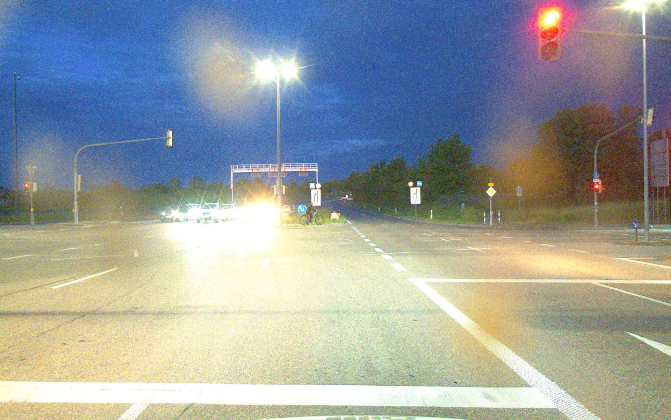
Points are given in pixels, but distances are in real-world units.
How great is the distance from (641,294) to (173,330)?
806 centimetres

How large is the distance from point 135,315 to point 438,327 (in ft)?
13.7

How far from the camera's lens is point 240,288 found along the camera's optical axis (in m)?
10.4

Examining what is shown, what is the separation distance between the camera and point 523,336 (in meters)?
6.81

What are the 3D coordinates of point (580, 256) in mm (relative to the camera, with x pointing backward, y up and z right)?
(-18289, -1531, 7773)

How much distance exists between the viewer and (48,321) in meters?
7.48

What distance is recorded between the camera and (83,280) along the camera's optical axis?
11.5 meters

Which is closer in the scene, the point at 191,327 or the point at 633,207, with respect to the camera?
the point at 191,327

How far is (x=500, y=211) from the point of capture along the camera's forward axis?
58.1 meters

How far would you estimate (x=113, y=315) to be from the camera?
7.79 meters

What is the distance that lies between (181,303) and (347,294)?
287 cm

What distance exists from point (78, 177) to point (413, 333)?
130ft

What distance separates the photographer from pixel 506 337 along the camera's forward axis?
677 centimetres

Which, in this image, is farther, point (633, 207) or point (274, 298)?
point (633, 207)

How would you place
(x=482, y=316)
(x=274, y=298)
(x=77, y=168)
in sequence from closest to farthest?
(x=482, y=316) < (x=274, y=298) < (x=77, y=168)

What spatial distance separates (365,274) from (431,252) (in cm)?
706

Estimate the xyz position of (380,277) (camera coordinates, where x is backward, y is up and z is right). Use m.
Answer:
(-12.44, -1.48, 0.88)

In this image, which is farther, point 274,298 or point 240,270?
point 240,270

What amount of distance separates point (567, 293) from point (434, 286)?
2.42 metres

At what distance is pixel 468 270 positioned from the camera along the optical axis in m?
14.1

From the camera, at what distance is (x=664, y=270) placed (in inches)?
558

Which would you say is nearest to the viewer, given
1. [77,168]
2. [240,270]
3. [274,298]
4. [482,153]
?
[274,298]

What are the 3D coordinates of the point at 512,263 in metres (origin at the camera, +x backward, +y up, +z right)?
(-15.87, -1.52, 4.82)
